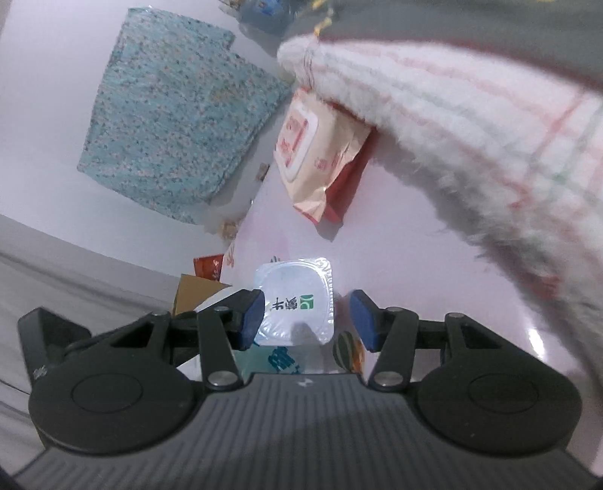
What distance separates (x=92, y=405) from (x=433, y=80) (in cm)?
14.9

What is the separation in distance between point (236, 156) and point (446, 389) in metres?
1.889

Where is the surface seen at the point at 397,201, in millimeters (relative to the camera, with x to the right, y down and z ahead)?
(63, -22, 183)

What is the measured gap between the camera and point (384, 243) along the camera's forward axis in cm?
18.6

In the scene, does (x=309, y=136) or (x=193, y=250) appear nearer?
(x=309, y=136)

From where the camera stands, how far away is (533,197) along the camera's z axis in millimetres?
65

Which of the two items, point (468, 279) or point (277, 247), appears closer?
point (468, 279)

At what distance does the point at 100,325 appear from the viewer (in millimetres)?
1374

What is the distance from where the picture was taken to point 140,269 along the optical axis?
5.046 ft

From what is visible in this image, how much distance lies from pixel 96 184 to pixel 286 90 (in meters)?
1.591

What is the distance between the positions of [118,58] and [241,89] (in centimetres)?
87.4

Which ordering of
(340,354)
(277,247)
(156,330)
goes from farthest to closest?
(277,247) → (340,354) → (156,330)

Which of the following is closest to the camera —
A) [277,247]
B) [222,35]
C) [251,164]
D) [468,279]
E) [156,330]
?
[156,330]

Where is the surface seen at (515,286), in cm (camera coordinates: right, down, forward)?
(9.3, 2.3, 9.7)

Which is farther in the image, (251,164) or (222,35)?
(251,164)

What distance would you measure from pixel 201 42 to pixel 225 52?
16.8 centimetres

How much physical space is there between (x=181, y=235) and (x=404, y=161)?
1.991 meters

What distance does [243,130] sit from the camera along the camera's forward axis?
169.4 centimetres

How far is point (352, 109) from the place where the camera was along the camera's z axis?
0.626 ft

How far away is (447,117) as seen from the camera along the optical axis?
91 millimetres

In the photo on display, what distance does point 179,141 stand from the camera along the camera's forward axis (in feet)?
5.425

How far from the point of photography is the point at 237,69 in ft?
4.734

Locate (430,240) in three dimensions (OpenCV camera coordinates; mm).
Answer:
(72, 3, 150)
